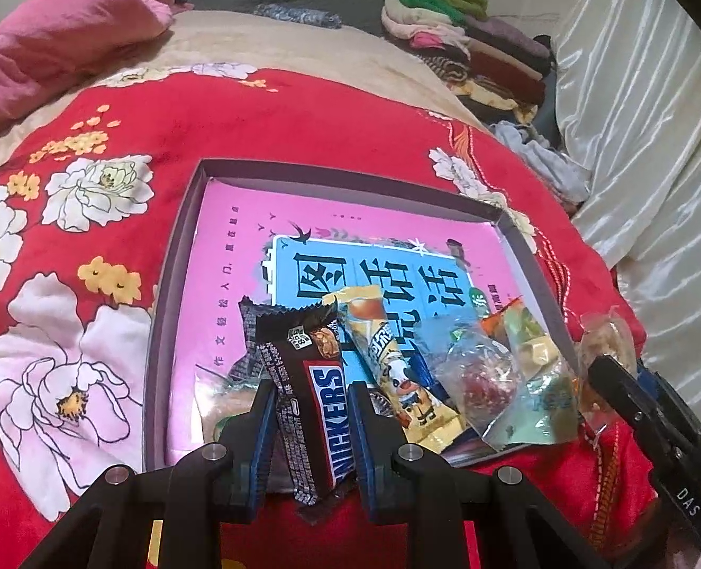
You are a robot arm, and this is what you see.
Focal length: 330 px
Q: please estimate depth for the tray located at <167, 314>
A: 0.157 m
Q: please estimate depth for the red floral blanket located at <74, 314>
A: 0.144 m
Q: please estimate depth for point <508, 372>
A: 0.148 m
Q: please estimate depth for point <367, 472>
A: 0.072 m
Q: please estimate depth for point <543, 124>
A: 1.375 m
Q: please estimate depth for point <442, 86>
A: 0.832 m
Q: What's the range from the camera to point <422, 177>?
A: 0.368 m
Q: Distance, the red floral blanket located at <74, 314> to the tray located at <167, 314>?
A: 0.067 m
